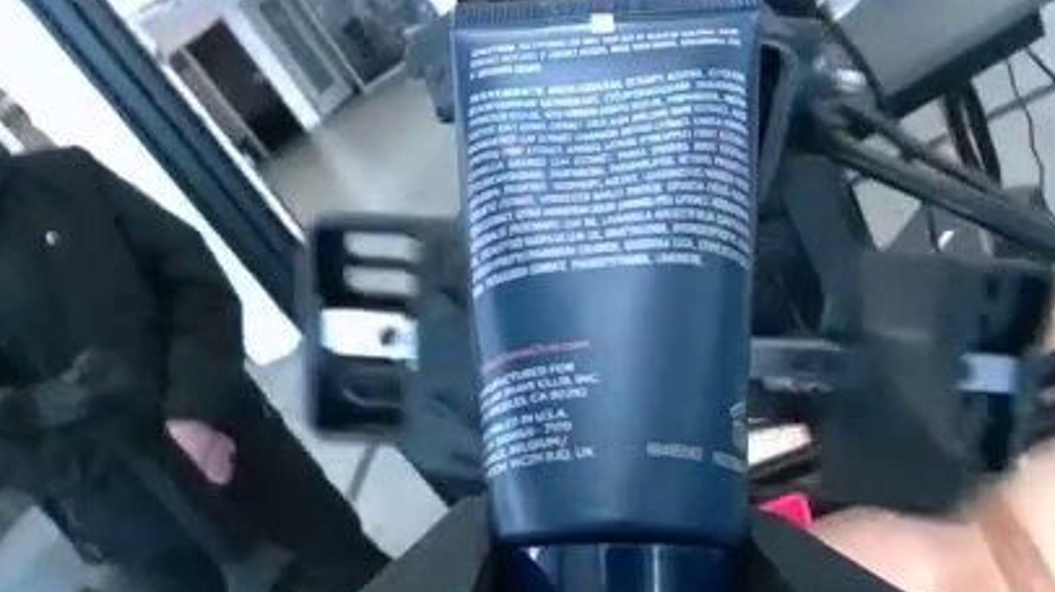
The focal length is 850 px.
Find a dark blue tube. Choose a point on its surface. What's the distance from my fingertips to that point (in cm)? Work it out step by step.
Where the fingertips would meet: at (612, 533), depth: about 10.9 cm
Dark blue tube: at (609, 105), depth: about 10.5 cm
Forward = object depth - fingertip depth = 10.5 - 10.9 = -0.4 cm
Right of the fingertips: about -0.1 cm
Down from the fingertips: about -5.4 cm
Distance = sqrt(forward^2 + right^2 + down^2) = sqrt((-0.4)^2 + (-0.1)^2 + (-5.4)^2) = 5.4 cm
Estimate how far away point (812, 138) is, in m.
0.210
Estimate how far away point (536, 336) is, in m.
0.098
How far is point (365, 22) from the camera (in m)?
4.682
